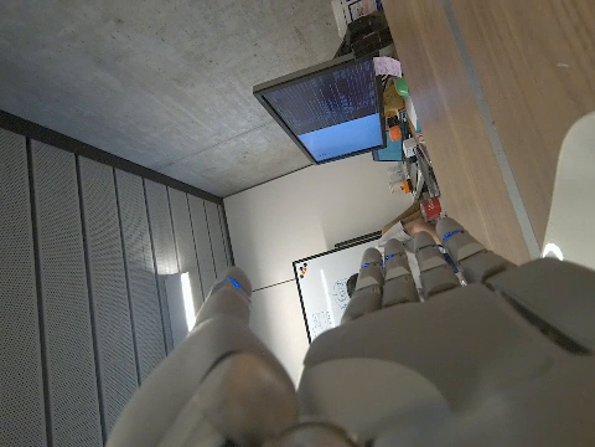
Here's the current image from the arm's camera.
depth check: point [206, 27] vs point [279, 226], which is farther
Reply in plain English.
That would be point [279, 226].
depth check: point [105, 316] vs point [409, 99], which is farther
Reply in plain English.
That would be point [105, 316].
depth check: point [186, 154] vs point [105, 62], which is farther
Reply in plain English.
That would be point [186, 154].
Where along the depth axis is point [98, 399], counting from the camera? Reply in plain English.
The depth is 1.32 meters.
